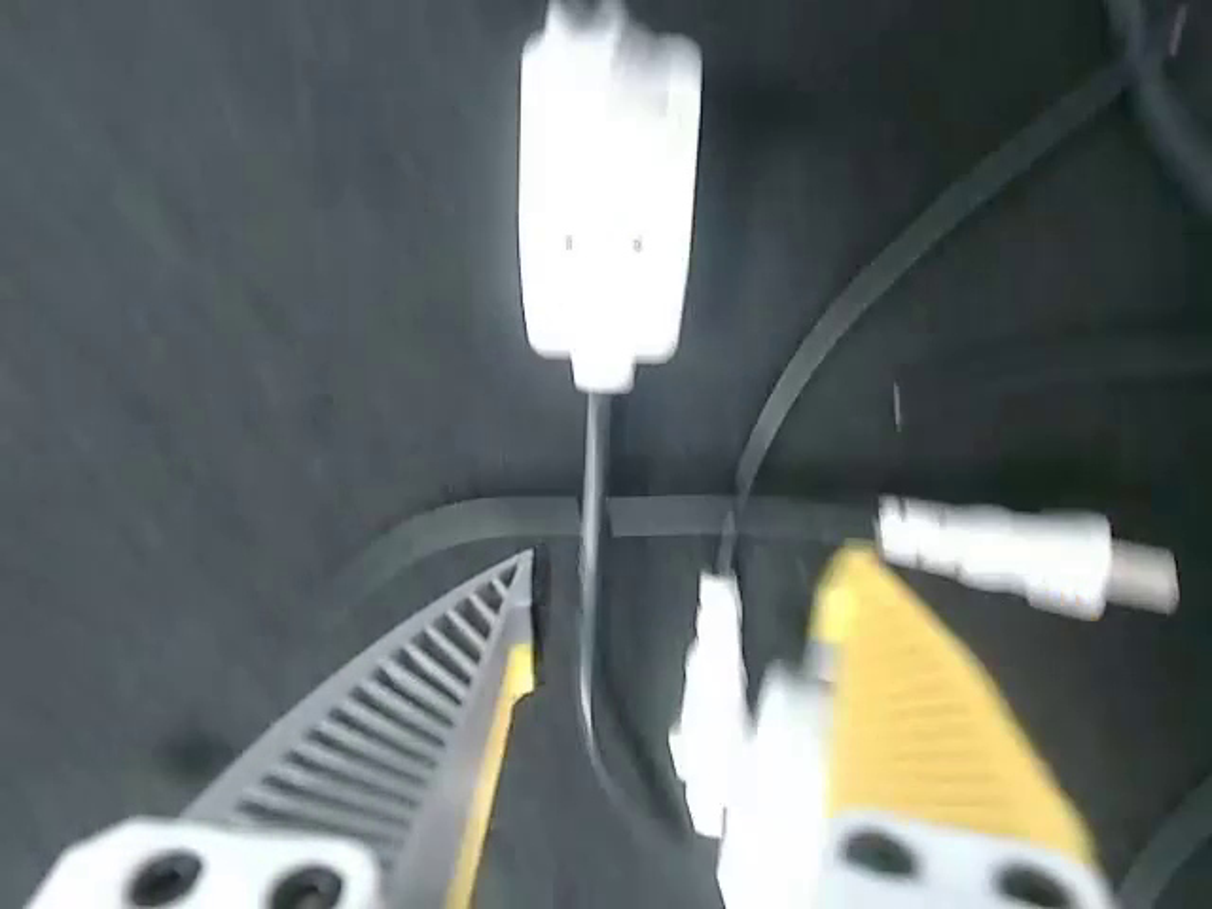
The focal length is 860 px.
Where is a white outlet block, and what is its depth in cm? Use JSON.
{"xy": [606, 188], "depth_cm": 12.9}
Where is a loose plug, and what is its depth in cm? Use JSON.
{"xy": [1023, 559], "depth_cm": 16.2}
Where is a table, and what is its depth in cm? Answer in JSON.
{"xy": [228, 285], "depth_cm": 16.6}
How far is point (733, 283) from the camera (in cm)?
16.1
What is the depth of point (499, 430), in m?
0.174
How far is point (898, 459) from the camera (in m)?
0.172
